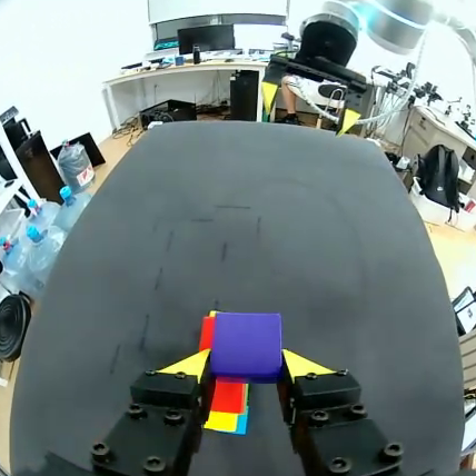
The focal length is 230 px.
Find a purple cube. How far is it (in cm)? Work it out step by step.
Pixel: (248, 337)
Edge pixels: (212, 345), (281, 347)
Span in pixels = √((281 - 212)² + (347 - 345)²) = 69 px
Real span ≈ 3.0 cm
Distance from the camera = focal length × real span / span in pixels = 230 × 3.0 / 69 = 10.0 cm
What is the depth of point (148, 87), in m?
2.253
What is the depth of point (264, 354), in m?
0.095
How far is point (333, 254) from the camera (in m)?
0.328
